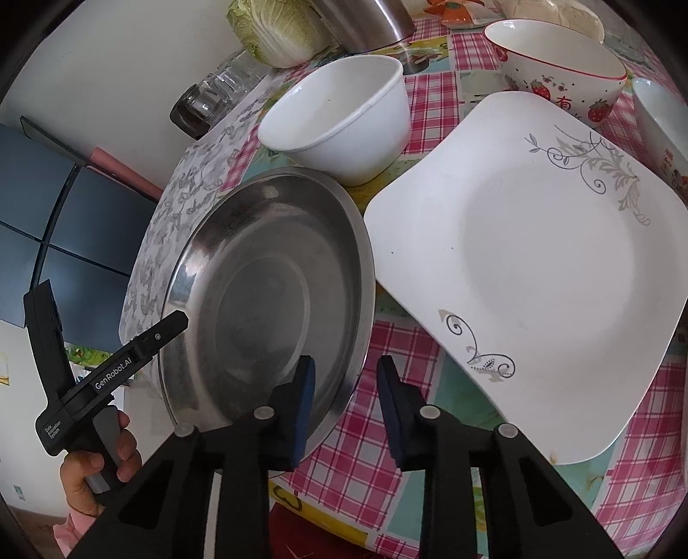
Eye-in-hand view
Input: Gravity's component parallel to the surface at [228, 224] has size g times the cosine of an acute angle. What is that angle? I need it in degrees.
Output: 42
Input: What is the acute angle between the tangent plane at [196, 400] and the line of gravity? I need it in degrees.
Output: 55
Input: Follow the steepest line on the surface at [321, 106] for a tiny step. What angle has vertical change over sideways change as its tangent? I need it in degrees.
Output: 79
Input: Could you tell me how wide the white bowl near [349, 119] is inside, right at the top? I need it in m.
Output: 0.109
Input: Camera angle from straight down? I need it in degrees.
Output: 35
